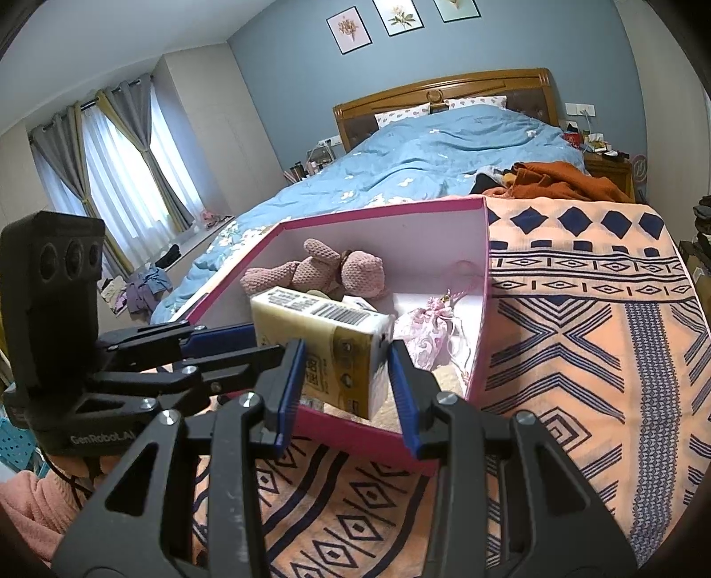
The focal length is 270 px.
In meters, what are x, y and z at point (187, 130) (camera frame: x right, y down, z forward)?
(-1.468, -1.378, 1.962)

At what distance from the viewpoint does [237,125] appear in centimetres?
230.2

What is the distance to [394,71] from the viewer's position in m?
1.638

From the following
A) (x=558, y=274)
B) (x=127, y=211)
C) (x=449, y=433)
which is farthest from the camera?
(x=127, y=211)

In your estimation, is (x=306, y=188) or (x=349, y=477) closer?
(x=349, y=477)

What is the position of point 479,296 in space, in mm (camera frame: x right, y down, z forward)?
(152, 20, 281)

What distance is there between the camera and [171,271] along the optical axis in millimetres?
1934

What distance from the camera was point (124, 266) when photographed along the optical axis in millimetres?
1802

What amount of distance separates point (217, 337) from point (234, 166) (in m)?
2.691

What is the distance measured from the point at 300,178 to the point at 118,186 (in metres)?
1.749

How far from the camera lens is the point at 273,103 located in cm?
231.5

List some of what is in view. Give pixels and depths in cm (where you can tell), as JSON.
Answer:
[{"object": "patterned blanket", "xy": [577, 333]}, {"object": "tissue pack", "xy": [329, 347], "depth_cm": 11.4}, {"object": "small pink pouch", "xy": [421, 330], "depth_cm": 24.5}]

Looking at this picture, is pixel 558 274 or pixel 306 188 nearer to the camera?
pixel 558 274

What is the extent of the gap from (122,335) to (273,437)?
150 mm

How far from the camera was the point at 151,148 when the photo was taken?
1906mm

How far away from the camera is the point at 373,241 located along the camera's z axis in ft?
1.128

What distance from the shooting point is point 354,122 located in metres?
2.015

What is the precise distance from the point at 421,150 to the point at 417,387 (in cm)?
132.2
